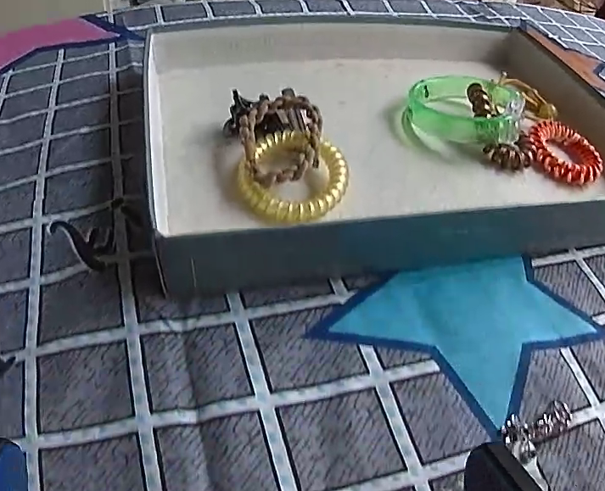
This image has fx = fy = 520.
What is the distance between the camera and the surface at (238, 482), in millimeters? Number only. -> 156
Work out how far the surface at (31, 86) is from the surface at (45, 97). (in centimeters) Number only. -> 3
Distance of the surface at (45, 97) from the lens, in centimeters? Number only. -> 33
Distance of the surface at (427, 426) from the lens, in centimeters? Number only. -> 18
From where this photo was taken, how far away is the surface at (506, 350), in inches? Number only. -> 8
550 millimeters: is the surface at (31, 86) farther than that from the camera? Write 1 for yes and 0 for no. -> 0
